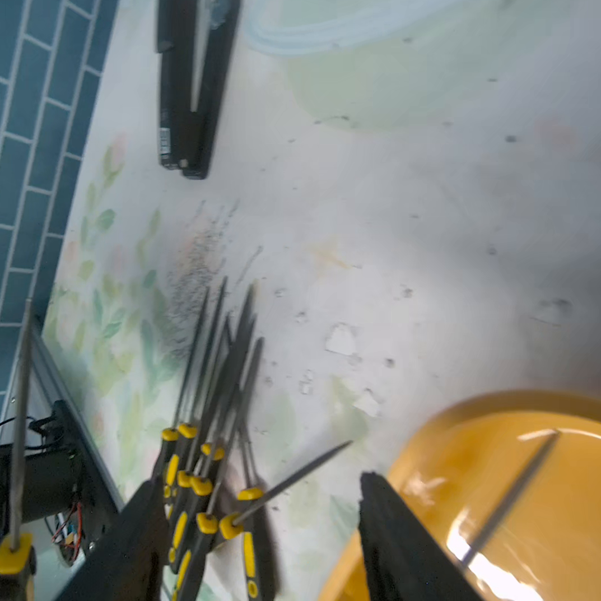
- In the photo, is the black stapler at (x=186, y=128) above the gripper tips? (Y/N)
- Y
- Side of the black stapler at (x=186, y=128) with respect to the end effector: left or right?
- Left
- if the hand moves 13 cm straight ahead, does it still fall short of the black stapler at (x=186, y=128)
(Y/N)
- Y
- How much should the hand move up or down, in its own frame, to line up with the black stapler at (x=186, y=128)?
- 5.0 cm up
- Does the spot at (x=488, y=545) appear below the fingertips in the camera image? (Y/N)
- Y
